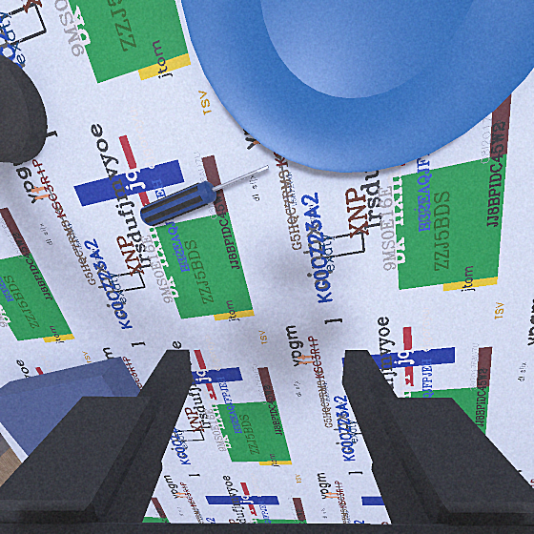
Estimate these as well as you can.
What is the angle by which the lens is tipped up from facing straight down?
20°

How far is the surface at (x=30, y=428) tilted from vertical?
90°

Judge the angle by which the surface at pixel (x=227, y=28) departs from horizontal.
12°

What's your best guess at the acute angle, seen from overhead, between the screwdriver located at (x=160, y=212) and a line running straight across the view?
21°

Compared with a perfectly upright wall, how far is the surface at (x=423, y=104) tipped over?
76°

